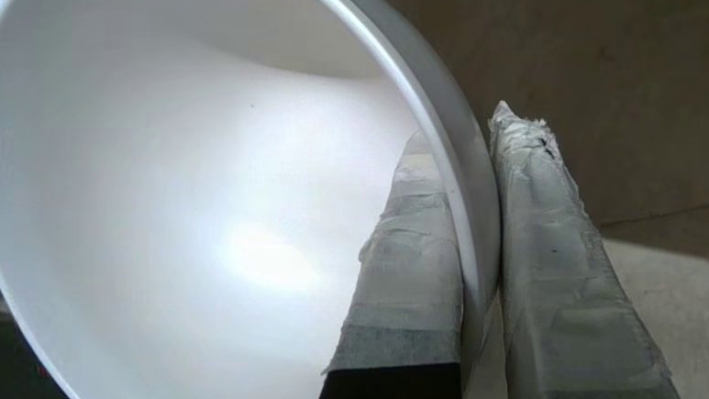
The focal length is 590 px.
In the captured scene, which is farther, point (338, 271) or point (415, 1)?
point (415, 1)

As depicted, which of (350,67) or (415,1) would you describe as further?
(415,1)

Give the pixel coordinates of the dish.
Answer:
[204, 201]

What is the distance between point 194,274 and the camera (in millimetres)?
174

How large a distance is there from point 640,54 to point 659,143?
0.098 metres

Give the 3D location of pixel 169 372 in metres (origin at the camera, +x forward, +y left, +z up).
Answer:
(0.166, 0.048, -0.046)

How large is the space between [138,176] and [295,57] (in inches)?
2.15

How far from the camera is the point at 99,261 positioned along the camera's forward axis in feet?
0.551

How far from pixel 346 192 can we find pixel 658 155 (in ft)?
1.777

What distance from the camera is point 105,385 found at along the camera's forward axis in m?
0.160

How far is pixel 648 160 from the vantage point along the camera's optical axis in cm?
60.3

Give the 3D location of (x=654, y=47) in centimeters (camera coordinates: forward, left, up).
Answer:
(58.2, -31.8, 16.1)

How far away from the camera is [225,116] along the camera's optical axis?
169 millimetres

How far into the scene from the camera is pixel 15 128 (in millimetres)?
151

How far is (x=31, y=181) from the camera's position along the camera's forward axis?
0.517ft

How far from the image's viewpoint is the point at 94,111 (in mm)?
158

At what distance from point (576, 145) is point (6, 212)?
1.936 feet
